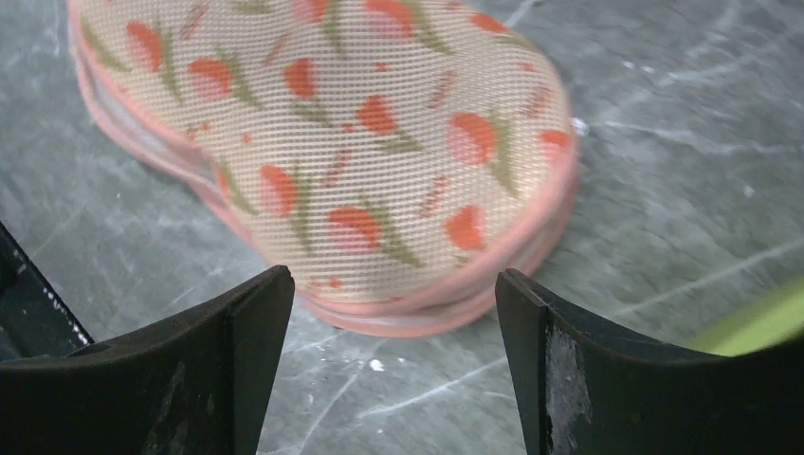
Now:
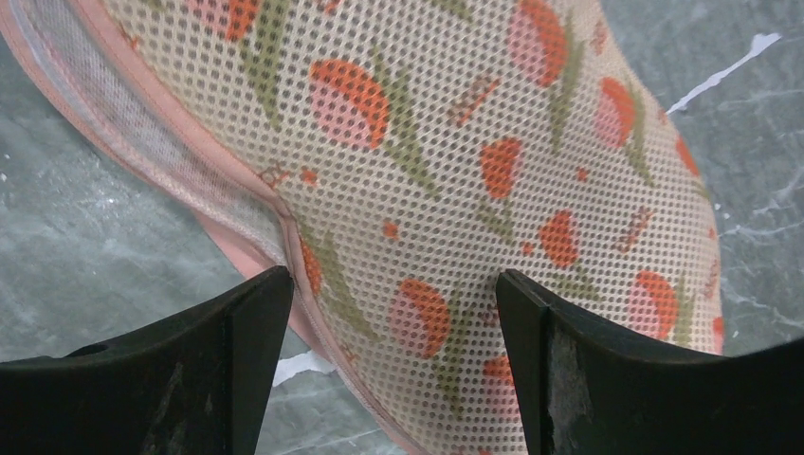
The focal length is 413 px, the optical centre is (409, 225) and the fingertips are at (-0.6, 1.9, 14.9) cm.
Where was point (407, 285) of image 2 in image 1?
[265, 170]
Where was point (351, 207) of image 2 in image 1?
[227, 134]
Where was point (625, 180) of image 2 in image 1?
[423, 59]
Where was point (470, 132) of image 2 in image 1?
[277, 65]
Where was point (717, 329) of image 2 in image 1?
[550, 139]
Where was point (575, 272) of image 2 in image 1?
[398, 135]
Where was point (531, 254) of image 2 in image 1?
[356, 130]
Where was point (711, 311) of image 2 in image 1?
[539, 126]
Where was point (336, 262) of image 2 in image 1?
[229, 172]
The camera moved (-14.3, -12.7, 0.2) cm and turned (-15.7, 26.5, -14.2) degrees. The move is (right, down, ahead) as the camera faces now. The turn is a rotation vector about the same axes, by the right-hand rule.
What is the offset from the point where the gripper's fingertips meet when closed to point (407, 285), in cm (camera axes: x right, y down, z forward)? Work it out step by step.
Same point in image 1: (265, 170)
Lens distortion: small
Corrected for the turn = (265, 170) rotated by (15.7, -26.5, 14.2) degrees = (-2, -83)
Parallax in x = -2 - 407 = -409 px
Pixels from centre = -2 - 409 = -411 px
Depth = (focal length · move right - pixels from centre · move ahead) / parallax = (413 · (-14.3) - (-411) · 0.2) / (-409) = (-5905.9 - (-82.2)) / (-409) = -5823.7 / (-409) = 14.2 cm
Right of the camera = (x - centre x) · depth / focal length = (407 - 409) · 14.2 / 413 = -0.1 cm
Down from the camera = (y - centre y) · depth / focal length = (285 - 225) · 14.2 / 413 = 2.1 cm
From the fingertips = (right, down, depth) - fingertips = (-0.1, 2.1, 14.2) - (-0.6, 1.9, 14.9) = (0.5, 0.2, -0.7) cm
Would the fingertips close on that exact spot? yes
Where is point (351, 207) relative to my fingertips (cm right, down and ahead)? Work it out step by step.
Same point in image 1: (227, 134)
Lens distortion: small
Corrected for the turn = (227, 134) rotated by (15.7, -26.5, 14.2) degrees = (-80, -179)
Parallax in x = -80 - 351 = -431 px
Pixels from centre = -80 - 409 = -489 px
Depth = (focal length · move right - pixels from centre · move ahead) / parallax = (413 · (-14.3) - (-489) · 0.2) / (-431) = (-5905.9 - (-97.8)) / (-431) = -5808.1 / (-431) = 13.5 cm
Right of the camera = (x - centre x) · depth / focal length = (351 - 409) · 13.5 / 413 = -1.9 cm
Down from the camera = (y - centre y) · depth / focal length = (207 - 225) · 13.5 / 413 = -0.6 cm
From the fingertips = (right, down, depth) - fingertips = (-1.9, -0.6, 13.5) - (-0.6, 1.9, 14.9) = (-1.3, -2.5, -1.4) cm
Would the fingertips close on that exact spot? no
